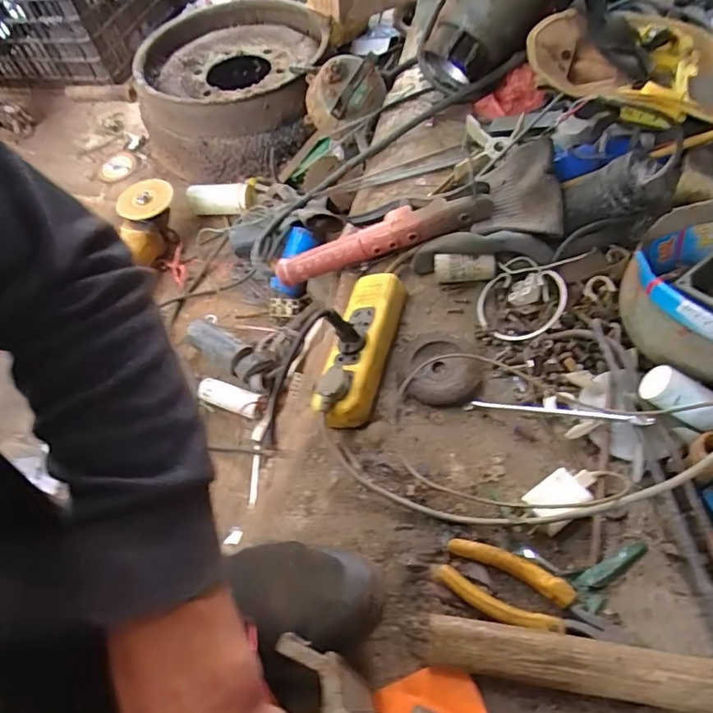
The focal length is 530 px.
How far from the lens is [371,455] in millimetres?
524

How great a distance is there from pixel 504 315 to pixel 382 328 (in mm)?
142

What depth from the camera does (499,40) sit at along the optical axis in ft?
2.43

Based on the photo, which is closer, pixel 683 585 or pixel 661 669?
pixel 661 669

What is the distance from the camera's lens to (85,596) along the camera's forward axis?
0.753 ft

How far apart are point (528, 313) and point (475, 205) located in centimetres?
13.9

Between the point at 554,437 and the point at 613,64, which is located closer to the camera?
the point at 554,437

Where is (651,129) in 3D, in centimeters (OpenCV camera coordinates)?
(33.5, -25.8, 59.8)

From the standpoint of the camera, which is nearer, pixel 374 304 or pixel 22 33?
pixel 374 304

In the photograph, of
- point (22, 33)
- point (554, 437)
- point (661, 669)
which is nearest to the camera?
point (661, 669)

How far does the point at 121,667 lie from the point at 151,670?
0.51 inches

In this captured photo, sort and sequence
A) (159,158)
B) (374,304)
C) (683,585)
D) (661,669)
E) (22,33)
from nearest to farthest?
(661,669)
(683,585)
(374,304)
(159,158)
(22,33)

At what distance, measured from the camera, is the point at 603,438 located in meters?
0.50

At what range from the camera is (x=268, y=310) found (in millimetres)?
840

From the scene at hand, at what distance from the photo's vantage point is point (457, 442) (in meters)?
0.53

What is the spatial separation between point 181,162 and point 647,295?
3.153ft

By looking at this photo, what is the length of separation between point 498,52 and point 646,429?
1.904ft

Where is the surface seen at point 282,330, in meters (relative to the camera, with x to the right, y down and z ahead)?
(-0.115, -0.040, 0.816)

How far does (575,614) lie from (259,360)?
1.618ft

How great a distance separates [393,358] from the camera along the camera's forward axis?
1.960ft

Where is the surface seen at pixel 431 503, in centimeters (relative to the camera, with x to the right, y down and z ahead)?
(7.0, 13.7, 49.1)

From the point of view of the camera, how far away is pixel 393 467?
512 mm

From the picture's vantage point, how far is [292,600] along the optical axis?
401 millimetres
